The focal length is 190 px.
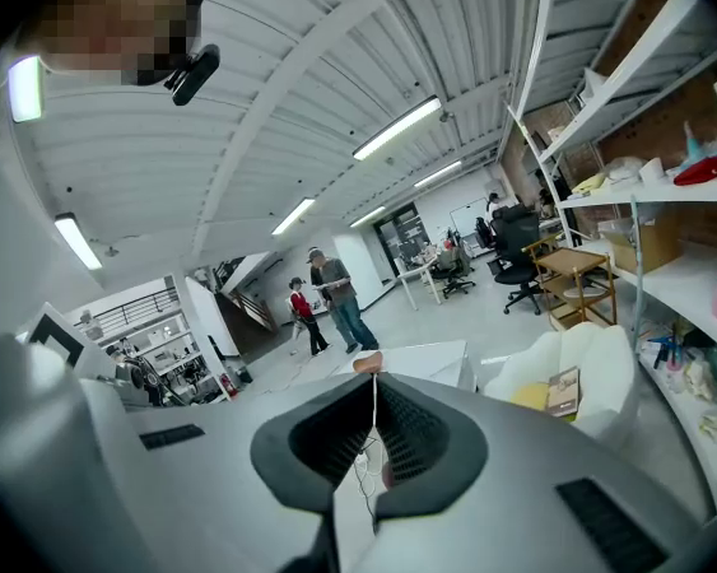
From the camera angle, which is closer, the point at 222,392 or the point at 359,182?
the point at 222,392

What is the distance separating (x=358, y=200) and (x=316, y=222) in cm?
125.4

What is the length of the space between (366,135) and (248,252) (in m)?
3.581

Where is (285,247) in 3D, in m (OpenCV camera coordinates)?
(-1.955, -1.027, 4.997)

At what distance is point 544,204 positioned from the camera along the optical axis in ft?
5.713

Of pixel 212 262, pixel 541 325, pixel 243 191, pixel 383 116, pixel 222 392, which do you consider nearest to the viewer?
pixel 541 325

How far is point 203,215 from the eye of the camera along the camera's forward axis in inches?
91.10

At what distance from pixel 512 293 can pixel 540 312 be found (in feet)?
1.936

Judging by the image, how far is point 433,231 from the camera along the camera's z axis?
17.095ft

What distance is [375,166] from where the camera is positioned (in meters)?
3.319

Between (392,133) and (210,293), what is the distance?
232.50 inches

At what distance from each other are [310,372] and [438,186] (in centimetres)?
556.8

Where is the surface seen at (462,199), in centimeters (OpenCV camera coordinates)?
(292.7, -247.5, 468.7)

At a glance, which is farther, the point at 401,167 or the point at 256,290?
the point at 256,290

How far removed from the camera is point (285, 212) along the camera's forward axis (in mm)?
3702

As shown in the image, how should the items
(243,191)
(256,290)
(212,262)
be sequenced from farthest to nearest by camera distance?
(256,290)
(212,262)
(243,191)

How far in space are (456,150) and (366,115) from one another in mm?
2940

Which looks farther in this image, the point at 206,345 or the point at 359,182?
the point at 359,182

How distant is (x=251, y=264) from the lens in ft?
16.127

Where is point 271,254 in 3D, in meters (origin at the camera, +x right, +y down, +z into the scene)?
(-2.437, -0.893, 5.183)

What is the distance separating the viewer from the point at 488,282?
3.107m

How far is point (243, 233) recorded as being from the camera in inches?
145.60

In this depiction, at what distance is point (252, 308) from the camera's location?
5.357 m
